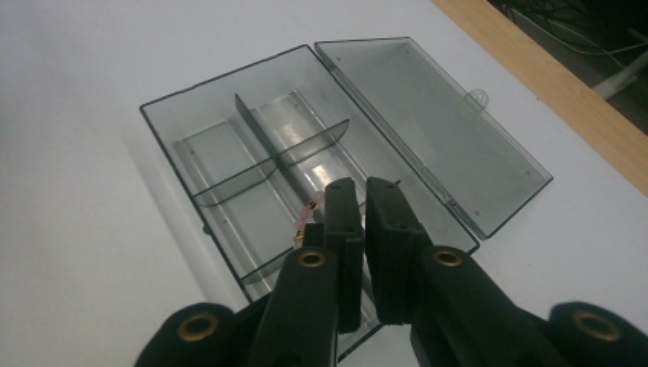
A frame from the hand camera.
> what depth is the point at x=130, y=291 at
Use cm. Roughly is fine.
That's 19cm.
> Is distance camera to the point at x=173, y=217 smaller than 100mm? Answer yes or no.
No.
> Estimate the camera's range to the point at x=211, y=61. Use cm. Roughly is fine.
Somewhere near 28cm.
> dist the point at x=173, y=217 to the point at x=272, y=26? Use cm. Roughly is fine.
The distance is about 20cm.
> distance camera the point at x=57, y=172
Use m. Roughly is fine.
The camera is 0.22m from the point at x=57, y=172.
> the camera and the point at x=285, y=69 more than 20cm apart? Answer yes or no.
Yes.
